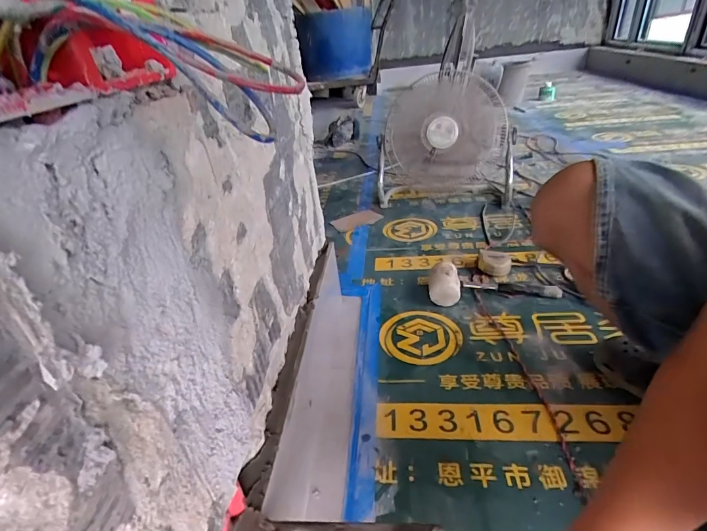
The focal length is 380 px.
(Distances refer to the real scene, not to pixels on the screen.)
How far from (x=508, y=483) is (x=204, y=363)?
0.480 metres

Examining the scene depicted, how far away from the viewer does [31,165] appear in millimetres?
164

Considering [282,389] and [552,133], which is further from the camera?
[552,133]

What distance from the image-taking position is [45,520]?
0.537ft

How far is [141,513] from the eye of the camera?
0.220 m

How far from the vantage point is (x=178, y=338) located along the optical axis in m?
0.265

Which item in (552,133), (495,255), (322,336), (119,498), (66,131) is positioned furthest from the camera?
(552,133)

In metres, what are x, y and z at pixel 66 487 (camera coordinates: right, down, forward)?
(-0.131, 0.101, 0.173)

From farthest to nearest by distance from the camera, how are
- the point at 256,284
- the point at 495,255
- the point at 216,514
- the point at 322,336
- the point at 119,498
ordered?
the point at 495,255 > the point at 322,336 > the point at 256,284 > the point at 216,514 > the point at 119,498

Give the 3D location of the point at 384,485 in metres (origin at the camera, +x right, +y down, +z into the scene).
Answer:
(0.045, 0.322, 0.554)

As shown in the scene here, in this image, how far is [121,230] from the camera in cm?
21.2

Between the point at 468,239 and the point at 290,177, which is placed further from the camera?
the point at 468,239

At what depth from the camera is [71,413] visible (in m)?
0.175

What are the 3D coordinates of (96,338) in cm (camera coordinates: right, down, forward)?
(-13.5, 3.8, 19.9)

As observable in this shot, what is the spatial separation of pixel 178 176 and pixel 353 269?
2.572 feet

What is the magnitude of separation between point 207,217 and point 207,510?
228 mm

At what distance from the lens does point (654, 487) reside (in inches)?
12.65

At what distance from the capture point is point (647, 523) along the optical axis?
1.035 feet

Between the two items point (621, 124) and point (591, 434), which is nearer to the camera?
point (591, 434)

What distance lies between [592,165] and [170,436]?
1.644ft

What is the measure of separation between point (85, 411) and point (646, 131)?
2.513 metres

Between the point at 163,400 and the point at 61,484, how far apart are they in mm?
78

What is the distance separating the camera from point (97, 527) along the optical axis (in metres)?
0.188
